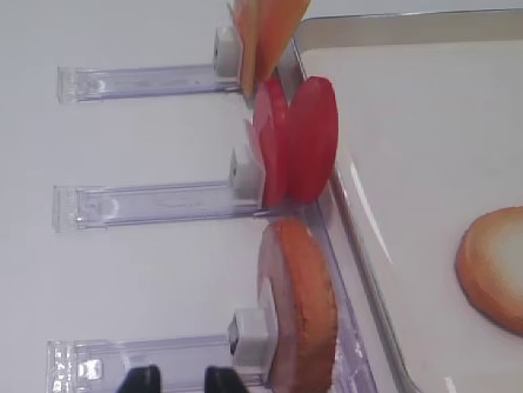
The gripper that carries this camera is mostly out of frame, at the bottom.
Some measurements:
Along the line the hand is pointing, how far ahead of the fingertips does the upright bun at <299, 311> lie (centimeters)? Leave out the unit.
=> 12.5
Along the gripper's pointing direction, how far is the fingertip plane from the placed bun at <513, 270> (centimeters)? Leave out the unit.
=> 21.4
am I lined up on the upright bun at <299, 311> to within 4 cm
=> no
What lateral offset do the fingertips have to make up to be aligned with the placed bun at <513, 270> (centimeters)? Leave out the unit. Positive means left.
=> -20.0
